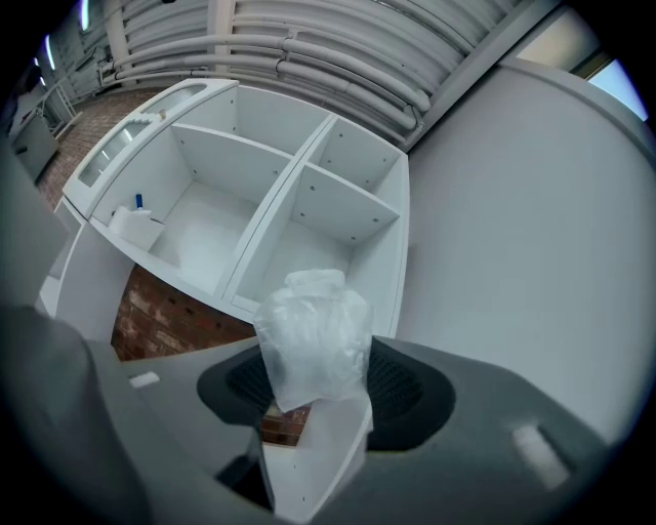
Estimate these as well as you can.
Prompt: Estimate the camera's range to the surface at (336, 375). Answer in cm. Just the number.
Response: 7.3

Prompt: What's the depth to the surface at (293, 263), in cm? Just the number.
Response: 48.6

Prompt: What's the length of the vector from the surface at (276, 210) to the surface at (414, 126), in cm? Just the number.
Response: 112.4

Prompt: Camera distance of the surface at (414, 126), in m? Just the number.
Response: 0.733

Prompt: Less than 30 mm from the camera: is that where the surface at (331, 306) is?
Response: nope

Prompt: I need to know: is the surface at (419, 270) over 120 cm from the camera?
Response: nope

